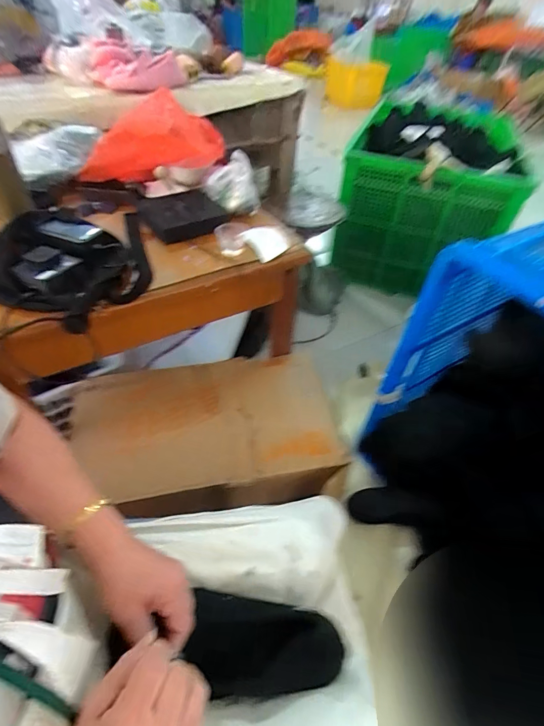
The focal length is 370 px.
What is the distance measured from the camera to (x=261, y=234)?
0.722m

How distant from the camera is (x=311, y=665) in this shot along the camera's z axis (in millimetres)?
380

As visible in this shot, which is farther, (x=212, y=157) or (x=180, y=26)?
(x=180, y=26)

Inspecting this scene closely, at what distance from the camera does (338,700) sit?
383mm

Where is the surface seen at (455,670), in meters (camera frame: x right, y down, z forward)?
(0.360, 0.600, 0.715)

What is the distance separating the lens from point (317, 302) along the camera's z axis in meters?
1.562

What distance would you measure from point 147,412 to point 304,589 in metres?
0.483

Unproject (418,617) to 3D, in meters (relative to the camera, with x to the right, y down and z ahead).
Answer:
(0.317, 0.550, 0.792)

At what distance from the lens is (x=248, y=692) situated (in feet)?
1.248

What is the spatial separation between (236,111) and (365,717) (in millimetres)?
1421

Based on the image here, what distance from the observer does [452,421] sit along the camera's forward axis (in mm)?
877

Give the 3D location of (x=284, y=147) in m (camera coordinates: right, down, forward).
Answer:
(0.042, -0.738, 1.252)

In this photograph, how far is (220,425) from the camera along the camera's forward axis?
754mm

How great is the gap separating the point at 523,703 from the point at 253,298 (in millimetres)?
871

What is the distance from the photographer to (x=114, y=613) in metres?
0.350

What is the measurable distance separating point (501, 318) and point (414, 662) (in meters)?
0.791

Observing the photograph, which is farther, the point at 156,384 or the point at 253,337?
the point at 253,337

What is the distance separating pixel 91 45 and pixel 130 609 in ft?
4.616

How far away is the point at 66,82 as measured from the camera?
1.038 m

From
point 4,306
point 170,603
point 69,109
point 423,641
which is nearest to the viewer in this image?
point 170,603

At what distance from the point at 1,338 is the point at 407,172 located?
4.209ft

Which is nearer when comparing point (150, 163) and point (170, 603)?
point (170, 603)

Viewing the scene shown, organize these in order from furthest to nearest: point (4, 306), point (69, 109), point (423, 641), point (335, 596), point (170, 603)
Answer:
1. point (69, 109)
2. point (423, 641)
3. point (4, 306)
4. point (335, 596)
5. point (170, 603)
